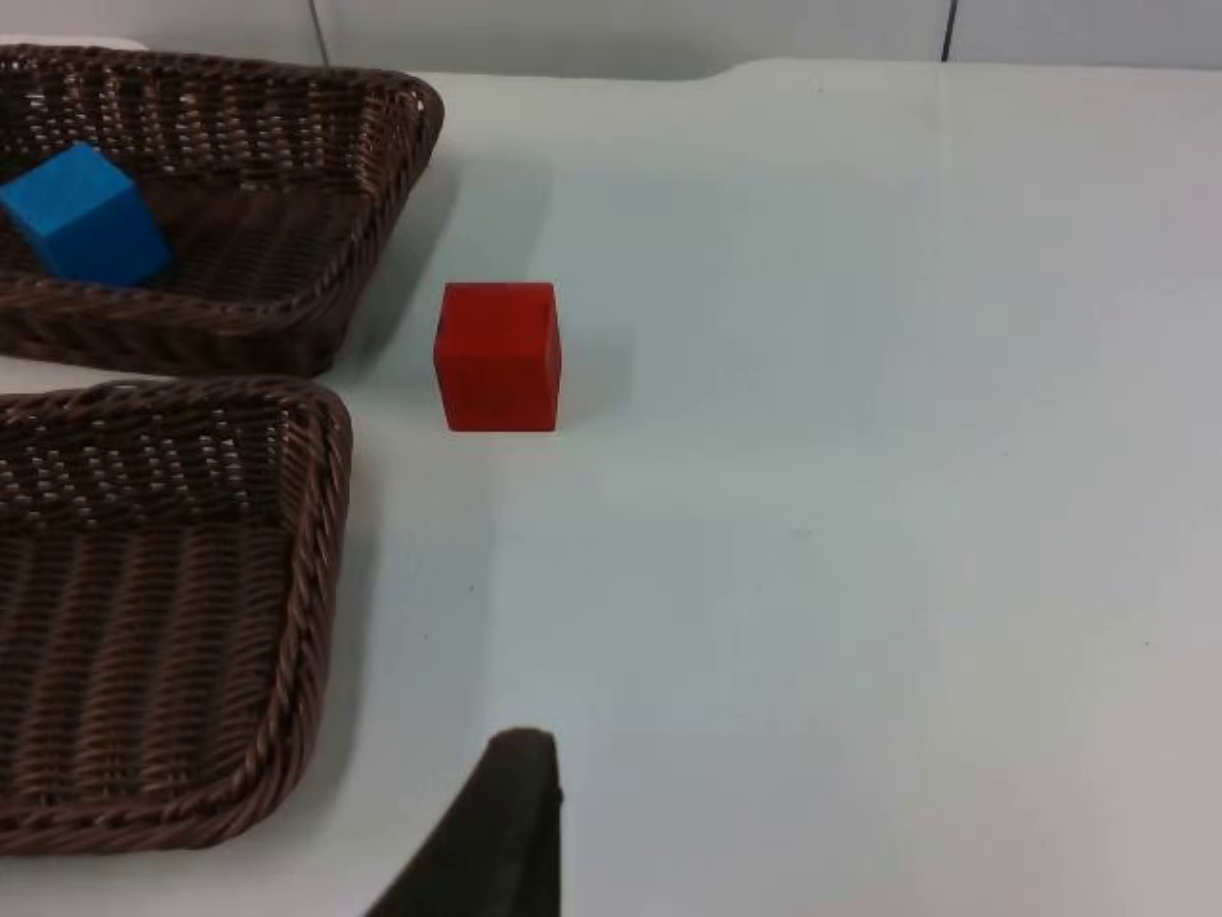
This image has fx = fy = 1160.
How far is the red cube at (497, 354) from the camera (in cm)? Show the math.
Real span ≈ 6.6 cm
Endpoints: (497, 283), (497, 430)
Span in the image = 430 - 283 = 147 px
Distance from the camera = focal length · real span / span in the image = 1160 · 6.6 / 147 = 52.1 cm
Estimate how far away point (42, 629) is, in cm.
46.0
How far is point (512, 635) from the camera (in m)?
0.460
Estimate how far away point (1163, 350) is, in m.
0.541
